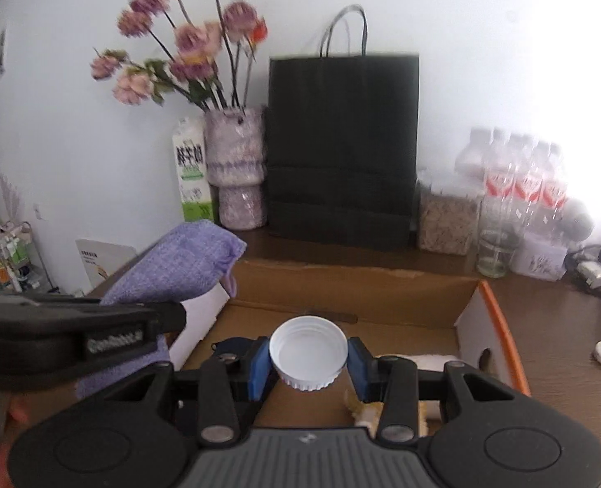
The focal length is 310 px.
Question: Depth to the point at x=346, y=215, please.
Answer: Roughly 51.6 cm

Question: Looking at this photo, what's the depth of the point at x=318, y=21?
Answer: Roughly 48.0 cm

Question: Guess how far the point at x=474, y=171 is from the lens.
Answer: Roughly 49.2 cm

